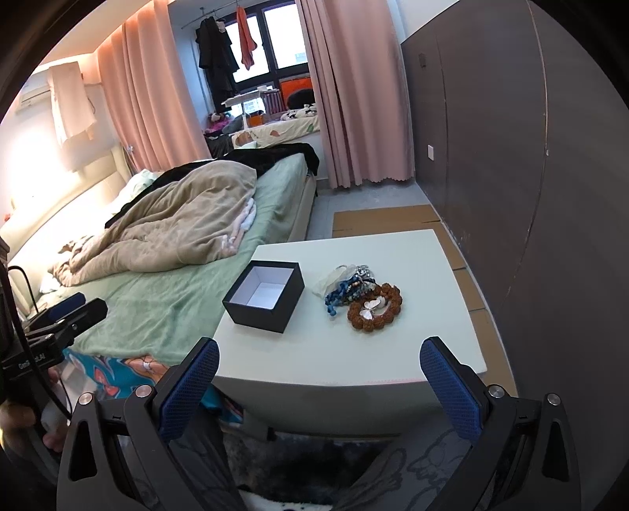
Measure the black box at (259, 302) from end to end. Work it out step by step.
True size ≈ 13.4 cm
Edges: (249, 326), (278, 261)
Apparent size = √((278 - 249)² + (326 - 261)²) = 71 px
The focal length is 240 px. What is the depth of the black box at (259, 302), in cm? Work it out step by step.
Distance from the camera = focal length · true size / apparent size = 240 · 13.4 / 71 = 45.3 cm
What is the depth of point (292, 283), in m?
0.426
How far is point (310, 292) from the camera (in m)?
0.460
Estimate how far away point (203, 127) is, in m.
2.161
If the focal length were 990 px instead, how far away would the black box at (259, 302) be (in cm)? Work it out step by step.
Distance from the camera = focal length · true size / apparent size = 990 · 13.4 / 71 = 186.8 cm
